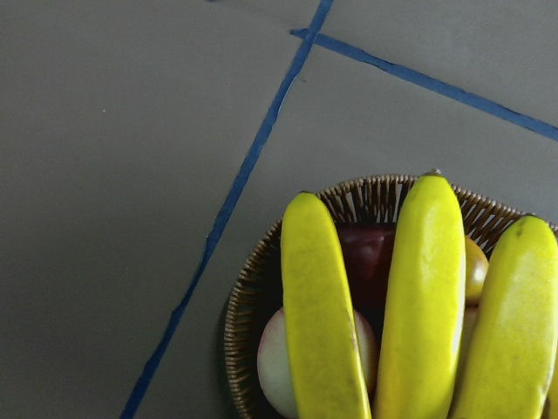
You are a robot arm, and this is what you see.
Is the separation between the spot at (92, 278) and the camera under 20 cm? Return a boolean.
False

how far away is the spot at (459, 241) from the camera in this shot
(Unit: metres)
I'd estimate 0.22 m.

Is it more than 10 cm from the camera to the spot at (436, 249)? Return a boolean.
True

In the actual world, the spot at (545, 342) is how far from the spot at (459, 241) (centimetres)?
~6 cm

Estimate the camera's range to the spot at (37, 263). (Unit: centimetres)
About 35 cm.

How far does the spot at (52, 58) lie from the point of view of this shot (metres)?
Around 0.36 m.

